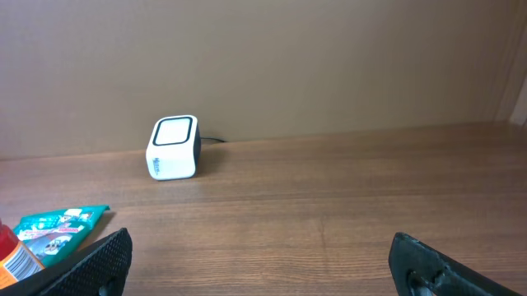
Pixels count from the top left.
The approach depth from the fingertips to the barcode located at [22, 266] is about 7.9 cm.
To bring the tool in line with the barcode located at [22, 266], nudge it left.
